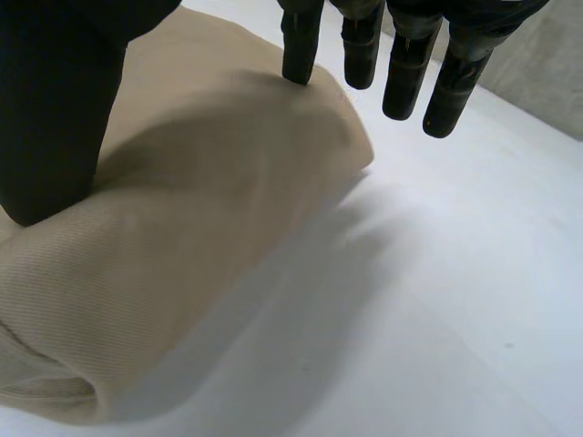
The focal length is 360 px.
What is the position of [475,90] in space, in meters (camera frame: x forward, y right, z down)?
(0.573, 0.301, -0.201)

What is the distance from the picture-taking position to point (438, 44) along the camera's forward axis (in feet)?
2.106

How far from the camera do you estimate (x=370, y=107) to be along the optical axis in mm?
411

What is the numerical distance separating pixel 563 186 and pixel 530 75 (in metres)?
0.256

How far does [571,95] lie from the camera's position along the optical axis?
536 mm

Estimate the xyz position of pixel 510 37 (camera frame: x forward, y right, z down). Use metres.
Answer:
(0.568, 0.355, -0.285)

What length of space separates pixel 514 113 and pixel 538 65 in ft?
0.281

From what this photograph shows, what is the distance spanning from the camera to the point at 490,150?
41.4 centimetres

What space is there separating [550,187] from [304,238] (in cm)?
31.5

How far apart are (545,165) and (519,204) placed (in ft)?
0.388

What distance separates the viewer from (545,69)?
21.62 inches

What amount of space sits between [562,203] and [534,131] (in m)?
0.183

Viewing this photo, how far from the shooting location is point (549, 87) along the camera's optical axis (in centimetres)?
55.2

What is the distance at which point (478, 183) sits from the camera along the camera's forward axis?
363 millimetres

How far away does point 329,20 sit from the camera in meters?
0.630

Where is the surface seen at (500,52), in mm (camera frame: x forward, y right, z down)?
(584, 349, -268)

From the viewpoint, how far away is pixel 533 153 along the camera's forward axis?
45.0cm

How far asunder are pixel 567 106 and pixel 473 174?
1.040 feet
